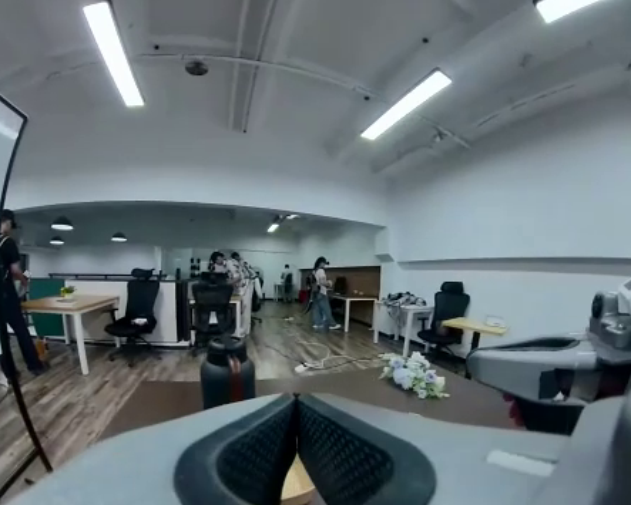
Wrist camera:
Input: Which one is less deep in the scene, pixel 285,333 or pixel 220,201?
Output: pixel 220,201
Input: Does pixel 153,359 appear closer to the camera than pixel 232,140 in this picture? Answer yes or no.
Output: yes
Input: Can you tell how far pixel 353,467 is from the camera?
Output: approx. 0.06 metres
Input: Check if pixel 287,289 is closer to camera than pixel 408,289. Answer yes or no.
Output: no
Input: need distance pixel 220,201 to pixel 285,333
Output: approx. 2.60 metres
